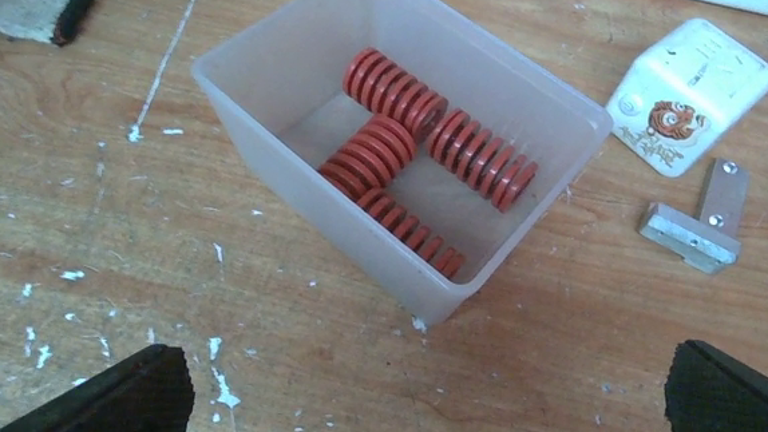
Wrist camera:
Q: Measure the sideways offset of the white box at pixel x=688, y=90 from the jaws. Roughly is fine. Say it as you would aloud.
A: five inches to the right
Q: How far should the hand move laterally to line up with the translucent plastic box at pixel x=272, y=80? Roughly is fine. Say it as you would aloud.
A: three inches to the left
Q: In gripper-forward terms, how far away is the white box at pixel x=688, y=90 from the tips? Roughly is fine. Say it as you would aloud.
A: seven inches
Q: Tell me whether the large red spring at pixel x=376, y=203 sits left of the fingers. Yes or no?
A: yes
Q: Depth to the large red spring at pixel x=376, y=203, please. Roughly is fine. Say it as you would aloud.
A: nine inches
